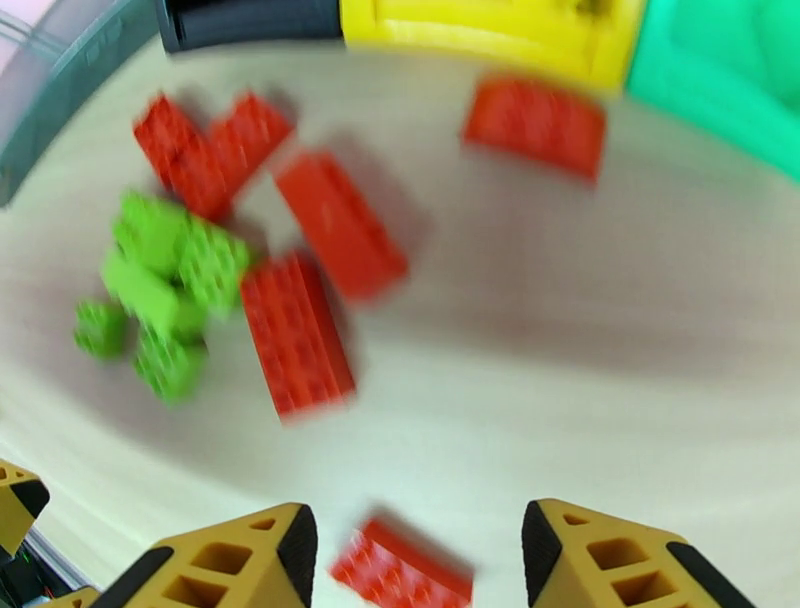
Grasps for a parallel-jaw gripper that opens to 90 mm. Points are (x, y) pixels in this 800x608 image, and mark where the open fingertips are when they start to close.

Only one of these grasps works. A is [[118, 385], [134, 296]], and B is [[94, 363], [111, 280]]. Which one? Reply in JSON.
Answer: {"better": "B", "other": "slips"}

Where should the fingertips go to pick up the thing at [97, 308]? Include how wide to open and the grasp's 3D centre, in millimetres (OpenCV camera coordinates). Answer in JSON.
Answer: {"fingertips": [[104, 364], [113, 292]], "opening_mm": 46, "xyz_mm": [-186, 9, 205]}

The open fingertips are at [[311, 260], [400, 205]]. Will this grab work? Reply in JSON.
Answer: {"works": true}

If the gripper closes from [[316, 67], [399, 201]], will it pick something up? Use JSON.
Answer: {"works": false, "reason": "slips"}

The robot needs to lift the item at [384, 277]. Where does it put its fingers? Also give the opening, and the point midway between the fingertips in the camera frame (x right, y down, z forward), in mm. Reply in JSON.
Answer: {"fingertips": [[308, 263], [397, 197]], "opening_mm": 47, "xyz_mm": [-25, -35, 175]}

